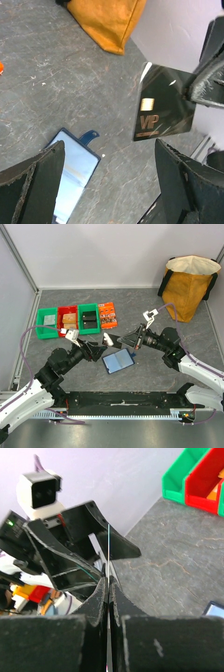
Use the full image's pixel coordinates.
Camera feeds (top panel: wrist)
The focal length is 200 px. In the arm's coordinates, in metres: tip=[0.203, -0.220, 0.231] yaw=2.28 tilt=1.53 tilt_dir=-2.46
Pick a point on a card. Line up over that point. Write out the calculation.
Card: pixel (164, 107)
Where the gripper would land: (109, 146)
Gap right in the image ≈ 0.025 m
Gap up in the image ≈ 0.023 m
Image right, in the arm's axes = (cos(yaw), sin(yaw)) = (cos(2.28), sin(2.28)) = (-0.651, 0.759)
Image up, in the arm's axes = (-sin(yaw), cos(yaw)) = (-0.759, -0.651)
Move = gap right × image right + gap up × image up = 0.025 × (-0.651, 0.759) + 0.023 × (-0.759, -0.651) = (-0.034, 0.004) m
Goal = tip + move = (0.203, -0.220) + (-0.034, 0.004) = (0.169, -0.216) m
Length of the move = √((-0.034)² + 0.004²) = 0.034 m
Lined up to begin with (within 0.02 m)? 0.034 ≥ 0.02, so no
